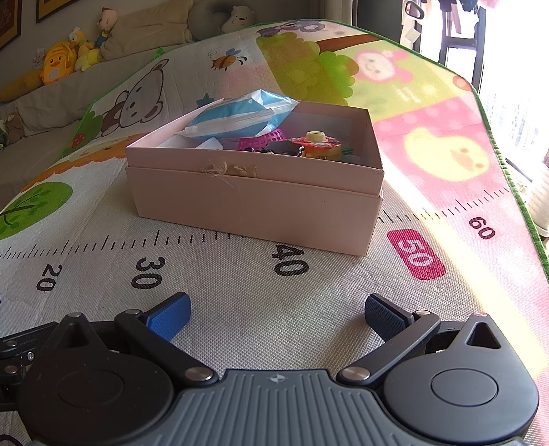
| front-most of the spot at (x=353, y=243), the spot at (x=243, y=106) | the spot at (x=353, y=243) |
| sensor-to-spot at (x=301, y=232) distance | 18.7 cm |
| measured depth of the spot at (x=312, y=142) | 25.3 cm |
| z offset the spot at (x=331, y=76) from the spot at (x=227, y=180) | 23.8 cm |
